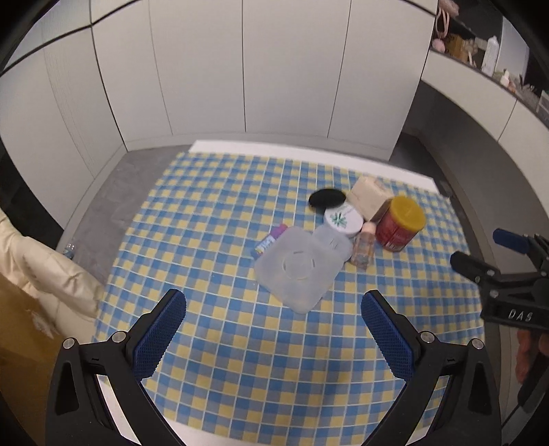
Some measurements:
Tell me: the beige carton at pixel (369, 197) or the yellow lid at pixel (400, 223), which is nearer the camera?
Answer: The yellow lid
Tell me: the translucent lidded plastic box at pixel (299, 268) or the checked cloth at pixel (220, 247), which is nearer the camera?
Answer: The translucent lidded plastic box
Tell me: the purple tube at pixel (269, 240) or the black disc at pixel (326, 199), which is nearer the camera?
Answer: The purple tube
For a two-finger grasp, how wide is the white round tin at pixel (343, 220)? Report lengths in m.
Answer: 0.054 m
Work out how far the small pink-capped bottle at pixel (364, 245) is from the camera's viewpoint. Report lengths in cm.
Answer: 25.5 cm
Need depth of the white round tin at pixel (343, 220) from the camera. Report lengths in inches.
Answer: 10.8 in
